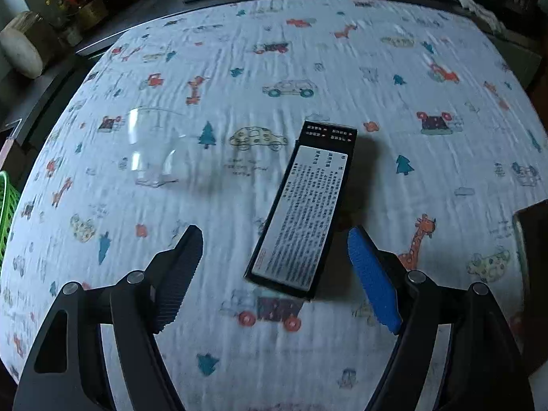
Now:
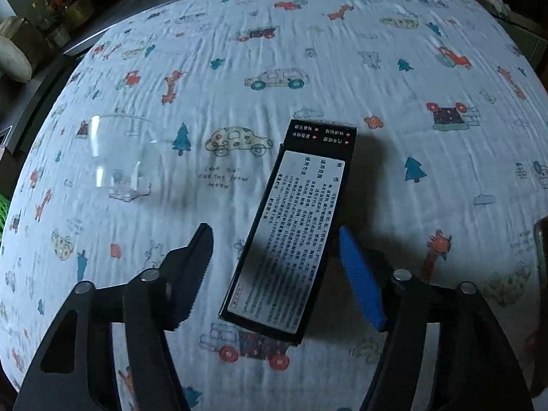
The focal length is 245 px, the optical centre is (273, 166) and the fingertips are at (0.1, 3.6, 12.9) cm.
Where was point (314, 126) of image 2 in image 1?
[323, 127]
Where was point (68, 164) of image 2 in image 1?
[90, 155]
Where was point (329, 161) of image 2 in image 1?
[335, 154]
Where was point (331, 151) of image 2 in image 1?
[337, 146]
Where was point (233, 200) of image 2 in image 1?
[254, 186]
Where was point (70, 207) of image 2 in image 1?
[93, 193]
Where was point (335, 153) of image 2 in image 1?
[339, 148]
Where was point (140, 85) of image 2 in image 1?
[163, 87]
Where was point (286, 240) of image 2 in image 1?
[301, 213]
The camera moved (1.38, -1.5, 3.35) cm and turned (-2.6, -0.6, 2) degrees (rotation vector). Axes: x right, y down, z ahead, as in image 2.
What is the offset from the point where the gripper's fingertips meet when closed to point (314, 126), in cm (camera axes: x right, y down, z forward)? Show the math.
Match in image 1: (323, 127)
Lens distortion: too large to triangulate
Depth by eye ≈ 14.8 cm
Right of the camera = (x − centre x) × depth / focal length = (314 − 273) × 14.8 / 245 = 2.5 cm
Down from the camera = (y − centre y) × depth / focal length = (126 − 166) × 14.8 / 245 = -2.4 cm
From the fingertips = (right, down, depth) − fingertips = (2.5, -2.4, 14.8) − (0.1, 3.6, 12.9) = (2.4, -6.0, 1.9) cm
If I closed now, would that point be between the fingertips? no
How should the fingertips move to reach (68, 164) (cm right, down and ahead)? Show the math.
Match in image 1: (90, 155)
Lens distortion: too large to triangulate
Depth by eye ≈ 21.4 cm
Right of the camera ≈ -24.2 cm
Down from the camera ≈ -0.1 cm
From the fingertips = (right, down, depth) − fingertips = (-24.2, -0.1, 21.4) − (0.1, 3.6, 12.9) = (-24.3, -3.7, 8.5) cm
If I closed now, would that point be between the fingertips? no
